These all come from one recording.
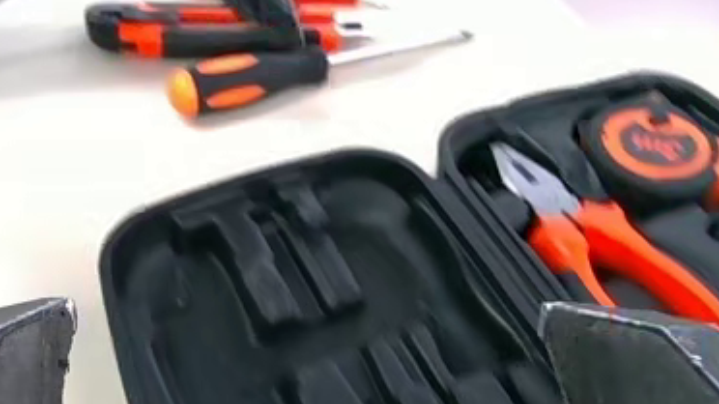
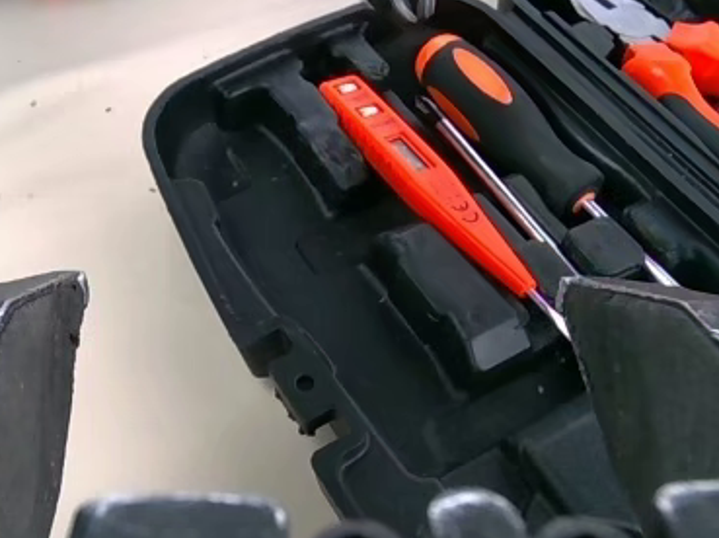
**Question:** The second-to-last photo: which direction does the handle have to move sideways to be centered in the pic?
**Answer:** Right

